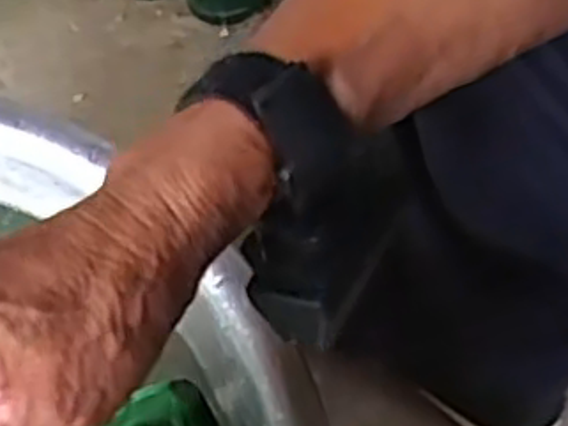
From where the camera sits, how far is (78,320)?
313 mm

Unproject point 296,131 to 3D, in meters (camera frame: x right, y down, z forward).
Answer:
(0.003, -0.026, 0.347)

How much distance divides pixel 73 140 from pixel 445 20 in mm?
258

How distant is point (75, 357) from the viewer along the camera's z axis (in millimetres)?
312

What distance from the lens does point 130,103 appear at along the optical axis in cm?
98.7

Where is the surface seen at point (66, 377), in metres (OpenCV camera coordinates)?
(-0.064, 0.048, 0.311)

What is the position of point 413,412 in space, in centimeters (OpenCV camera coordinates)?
(9.2, 14.7, 84.0)

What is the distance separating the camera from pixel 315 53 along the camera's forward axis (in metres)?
0.361

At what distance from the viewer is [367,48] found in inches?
14.19

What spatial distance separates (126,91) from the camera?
0.991 meters

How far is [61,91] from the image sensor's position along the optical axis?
0.983 metres

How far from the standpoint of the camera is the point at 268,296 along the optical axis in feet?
1.251

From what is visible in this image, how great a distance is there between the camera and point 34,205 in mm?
587
